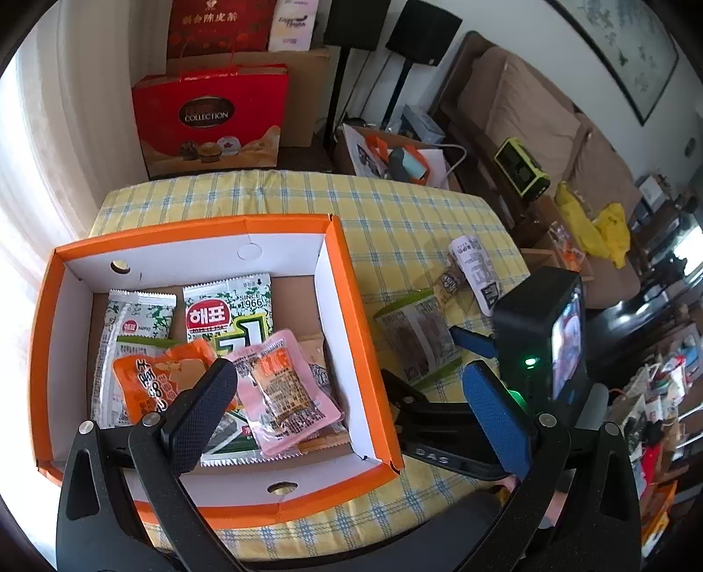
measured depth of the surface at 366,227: 30.2 centimetres
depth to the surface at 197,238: 17.1 centimetres
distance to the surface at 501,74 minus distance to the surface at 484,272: 33.5 centimetres
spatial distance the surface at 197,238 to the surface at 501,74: 102.7 centimetres
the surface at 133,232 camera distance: 14.7 centimetres
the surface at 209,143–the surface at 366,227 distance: 42.4 centimetres
